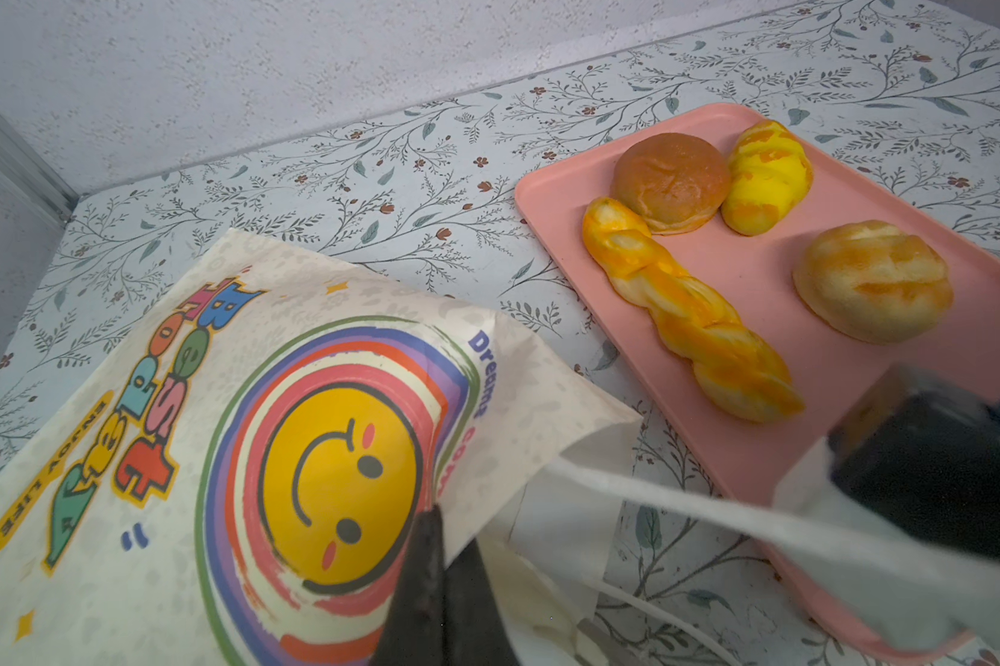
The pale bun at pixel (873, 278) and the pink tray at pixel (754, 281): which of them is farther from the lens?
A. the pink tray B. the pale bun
A
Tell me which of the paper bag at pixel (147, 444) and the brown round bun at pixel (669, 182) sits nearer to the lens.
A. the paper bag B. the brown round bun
A
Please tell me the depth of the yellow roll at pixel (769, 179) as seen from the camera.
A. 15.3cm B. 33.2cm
B
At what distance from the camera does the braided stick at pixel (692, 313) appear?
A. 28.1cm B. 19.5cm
A
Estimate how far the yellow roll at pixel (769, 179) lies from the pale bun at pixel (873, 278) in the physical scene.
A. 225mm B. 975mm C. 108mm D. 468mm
C
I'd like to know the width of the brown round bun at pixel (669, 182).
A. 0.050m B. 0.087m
B
